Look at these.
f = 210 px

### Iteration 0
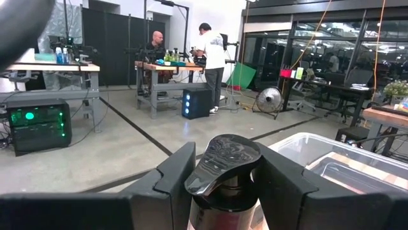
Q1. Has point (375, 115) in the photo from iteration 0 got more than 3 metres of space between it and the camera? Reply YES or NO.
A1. NO


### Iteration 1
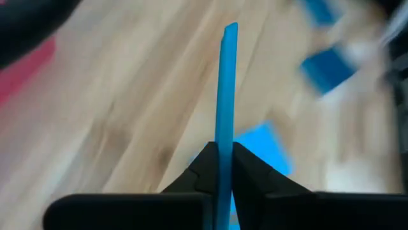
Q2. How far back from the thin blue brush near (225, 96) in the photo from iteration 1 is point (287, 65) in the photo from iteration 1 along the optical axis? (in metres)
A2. 0.22 metres

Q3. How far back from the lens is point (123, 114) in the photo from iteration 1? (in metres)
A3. 0.21 metres

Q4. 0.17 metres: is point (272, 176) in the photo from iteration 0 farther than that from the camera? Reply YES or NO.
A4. NO

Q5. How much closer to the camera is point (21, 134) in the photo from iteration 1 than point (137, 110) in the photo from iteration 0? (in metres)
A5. 3.45 metres

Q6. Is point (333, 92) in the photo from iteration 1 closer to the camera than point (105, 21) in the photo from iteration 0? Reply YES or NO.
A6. YES

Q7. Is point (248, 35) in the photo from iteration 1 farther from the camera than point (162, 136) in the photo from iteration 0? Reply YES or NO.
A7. NO

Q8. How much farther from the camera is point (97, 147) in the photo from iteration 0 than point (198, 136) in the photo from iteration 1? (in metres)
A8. 2.09 metres

